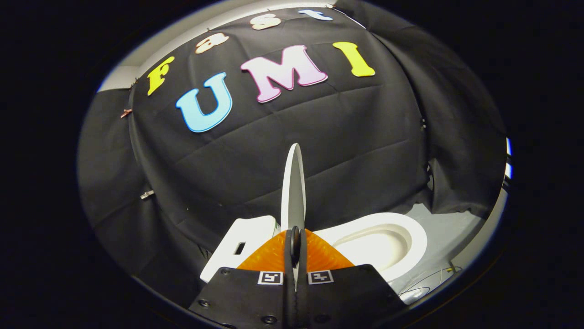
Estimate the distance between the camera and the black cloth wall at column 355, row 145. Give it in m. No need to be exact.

0.69 m.

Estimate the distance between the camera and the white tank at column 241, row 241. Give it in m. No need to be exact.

0.40 m.

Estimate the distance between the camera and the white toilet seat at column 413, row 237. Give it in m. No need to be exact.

0.32 m.

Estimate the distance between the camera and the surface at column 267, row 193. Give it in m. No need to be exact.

0.72 m.

